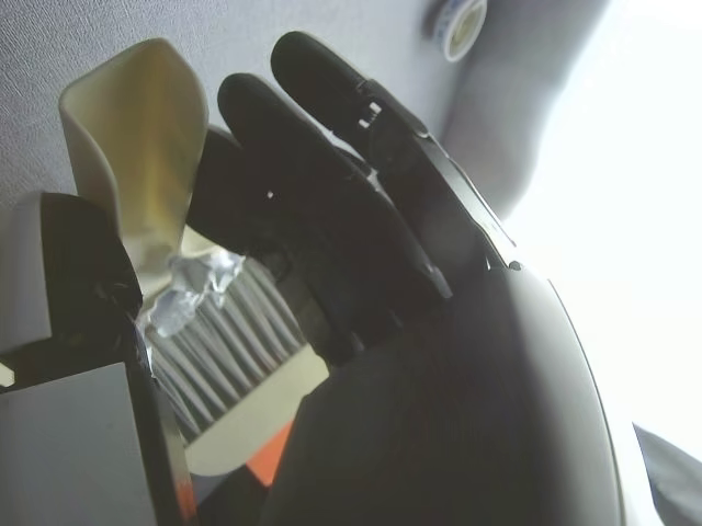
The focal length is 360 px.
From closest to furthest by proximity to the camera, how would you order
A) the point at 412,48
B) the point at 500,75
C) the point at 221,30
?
the point at 221,30, the point at 412,48, the point at 500,75

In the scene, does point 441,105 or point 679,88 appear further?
point 441,105

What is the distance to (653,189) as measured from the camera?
0.341 m

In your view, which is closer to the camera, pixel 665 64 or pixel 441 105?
pixel 665 64

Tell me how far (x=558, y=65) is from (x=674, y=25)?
0.077 metres

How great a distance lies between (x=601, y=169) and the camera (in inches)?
13.99

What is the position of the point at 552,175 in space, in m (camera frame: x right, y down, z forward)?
(0.191, -0.113, 0.391)

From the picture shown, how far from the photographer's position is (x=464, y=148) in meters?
0.404

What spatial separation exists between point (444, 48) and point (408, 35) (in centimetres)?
3.5

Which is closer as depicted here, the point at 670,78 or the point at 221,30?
the point at 221,30

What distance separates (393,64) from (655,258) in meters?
0.352

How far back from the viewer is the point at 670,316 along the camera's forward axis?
0.432 metres

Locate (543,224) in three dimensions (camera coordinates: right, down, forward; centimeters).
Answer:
(20.6, -6.9, 44.4)

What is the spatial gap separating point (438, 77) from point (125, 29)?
0.251 metres

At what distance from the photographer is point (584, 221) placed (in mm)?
411

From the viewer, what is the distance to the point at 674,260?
1.246ft

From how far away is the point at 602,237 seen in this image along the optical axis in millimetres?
413

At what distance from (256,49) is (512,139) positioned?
0.931 ft

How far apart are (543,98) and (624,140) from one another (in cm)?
8.3

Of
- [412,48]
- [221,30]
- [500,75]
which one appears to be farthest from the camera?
[500,75]

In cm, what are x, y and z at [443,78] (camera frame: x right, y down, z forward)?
(5.9, -17.7, 31.5)

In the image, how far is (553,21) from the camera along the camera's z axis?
0.897 ft

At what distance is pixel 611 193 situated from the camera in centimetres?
36.9
